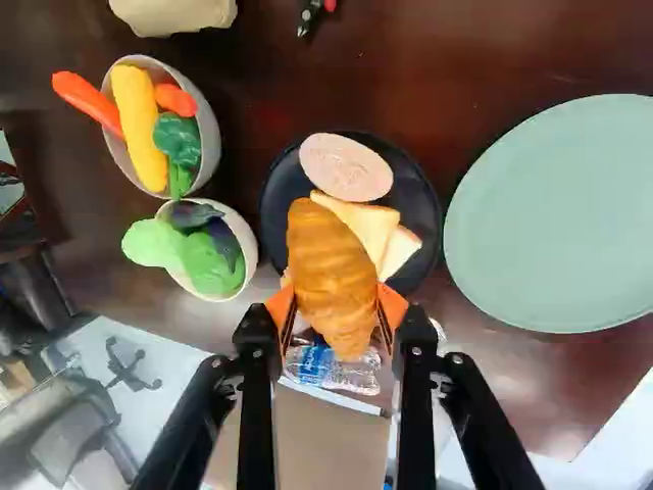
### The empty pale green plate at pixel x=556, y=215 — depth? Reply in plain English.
26.0 cm from the camera.

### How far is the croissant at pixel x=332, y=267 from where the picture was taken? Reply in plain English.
Approximately 16.6 cm.

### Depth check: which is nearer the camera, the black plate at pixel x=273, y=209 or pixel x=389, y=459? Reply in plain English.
I'd say the black plate at pixel x=273, y=209.

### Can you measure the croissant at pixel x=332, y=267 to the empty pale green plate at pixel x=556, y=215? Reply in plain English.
Best guess: 26.3 cm.

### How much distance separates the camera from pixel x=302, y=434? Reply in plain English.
Looks like 61.8 cm.

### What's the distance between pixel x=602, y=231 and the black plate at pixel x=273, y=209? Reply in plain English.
That's roughly 39.0 cm.

